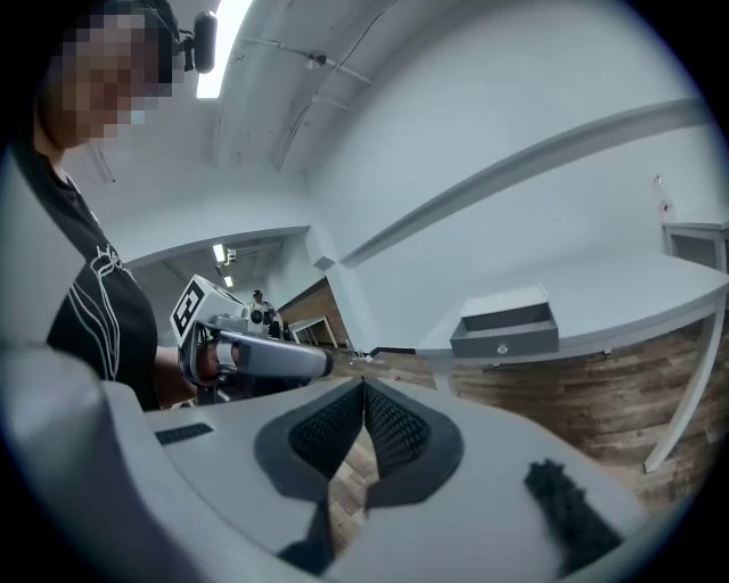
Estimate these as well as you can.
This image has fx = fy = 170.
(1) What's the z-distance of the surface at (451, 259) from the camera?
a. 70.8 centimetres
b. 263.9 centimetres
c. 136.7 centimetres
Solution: c
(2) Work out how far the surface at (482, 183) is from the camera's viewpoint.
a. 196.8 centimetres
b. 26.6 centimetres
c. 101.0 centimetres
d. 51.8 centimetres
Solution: c
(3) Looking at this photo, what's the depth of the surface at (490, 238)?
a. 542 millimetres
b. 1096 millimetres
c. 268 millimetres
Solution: b
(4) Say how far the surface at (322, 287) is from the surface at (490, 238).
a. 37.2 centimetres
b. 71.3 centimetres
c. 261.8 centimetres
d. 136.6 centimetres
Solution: c
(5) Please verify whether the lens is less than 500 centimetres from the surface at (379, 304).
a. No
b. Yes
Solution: b
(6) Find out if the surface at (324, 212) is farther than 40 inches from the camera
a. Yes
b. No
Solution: a
